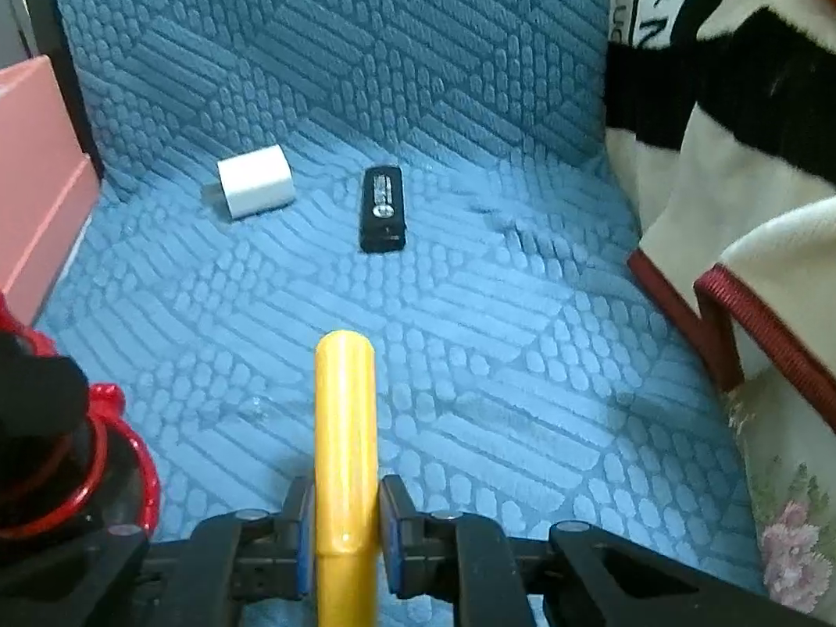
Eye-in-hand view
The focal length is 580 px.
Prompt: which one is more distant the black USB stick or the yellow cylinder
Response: The farther one is the black USB stick.

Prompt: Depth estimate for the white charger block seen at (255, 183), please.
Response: Approximately 339 millimeters.

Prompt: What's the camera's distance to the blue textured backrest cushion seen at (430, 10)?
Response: It's about 301 millimeters away.

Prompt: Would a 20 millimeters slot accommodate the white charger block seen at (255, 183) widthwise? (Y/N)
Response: N.

